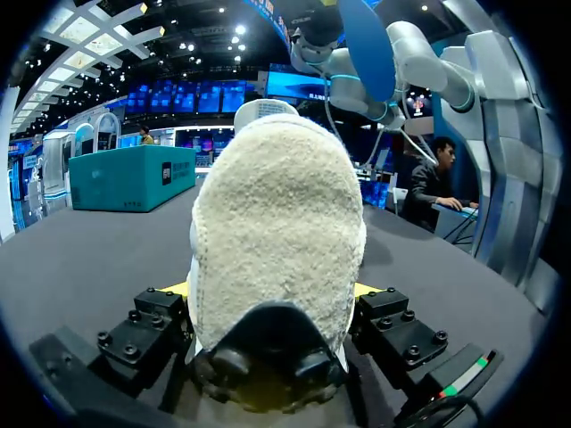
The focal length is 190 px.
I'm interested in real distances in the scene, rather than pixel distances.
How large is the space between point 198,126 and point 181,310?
5.86 meters

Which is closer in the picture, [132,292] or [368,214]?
[132,292]

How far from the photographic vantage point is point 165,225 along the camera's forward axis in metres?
0.28

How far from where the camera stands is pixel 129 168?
287 mm

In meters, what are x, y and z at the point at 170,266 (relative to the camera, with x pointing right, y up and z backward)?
(-0.116, -0.056, -0.171)

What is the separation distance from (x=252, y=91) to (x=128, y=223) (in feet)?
19.03

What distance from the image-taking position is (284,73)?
2099 mm

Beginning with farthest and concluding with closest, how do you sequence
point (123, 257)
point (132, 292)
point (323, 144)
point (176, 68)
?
1. point (176, 68)
2. point (123, 257)
3. point (132, 292)
4. point (323, 144)

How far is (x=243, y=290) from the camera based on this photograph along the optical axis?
51 millimetres

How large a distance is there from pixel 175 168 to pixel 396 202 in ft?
5.68

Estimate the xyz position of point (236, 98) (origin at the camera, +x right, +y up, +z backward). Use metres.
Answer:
(-1.266, 3.397, -4.734)

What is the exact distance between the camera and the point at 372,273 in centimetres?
18.6

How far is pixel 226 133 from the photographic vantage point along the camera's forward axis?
5146 millimetres

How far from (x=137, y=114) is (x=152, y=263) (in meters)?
6.57

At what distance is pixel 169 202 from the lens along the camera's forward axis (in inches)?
16.05

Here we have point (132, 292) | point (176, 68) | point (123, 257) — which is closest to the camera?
point (132, 292)

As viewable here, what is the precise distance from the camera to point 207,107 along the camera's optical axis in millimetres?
4640

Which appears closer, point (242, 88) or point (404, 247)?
point (404, 247)

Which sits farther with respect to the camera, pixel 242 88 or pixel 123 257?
pixel 242 88

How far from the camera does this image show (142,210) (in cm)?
31.7

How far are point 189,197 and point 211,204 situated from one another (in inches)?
18.59

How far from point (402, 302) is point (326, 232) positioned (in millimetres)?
51

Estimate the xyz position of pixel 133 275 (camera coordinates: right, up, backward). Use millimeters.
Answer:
(-147, -63, -140)
